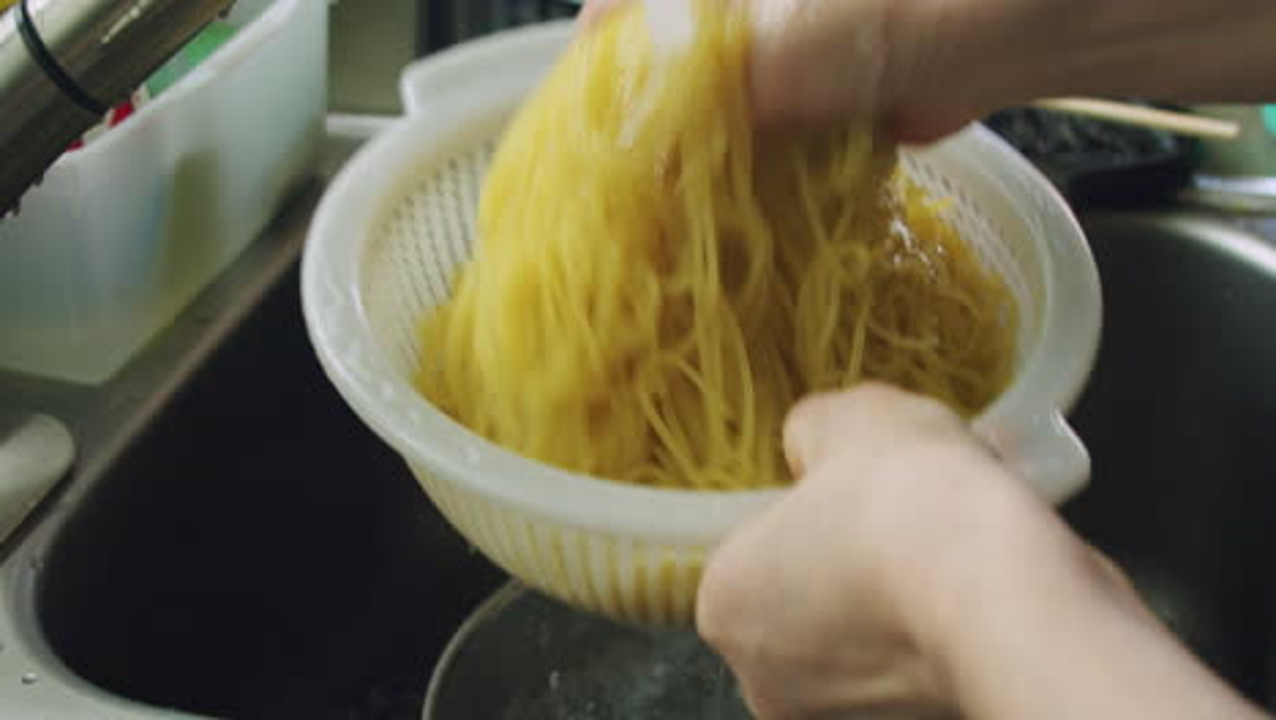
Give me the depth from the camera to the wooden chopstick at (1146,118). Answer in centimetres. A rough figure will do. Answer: 84
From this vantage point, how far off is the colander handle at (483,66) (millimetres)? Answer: 697
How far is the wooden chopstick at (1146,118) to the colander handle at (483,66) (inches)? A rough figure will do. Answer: 12
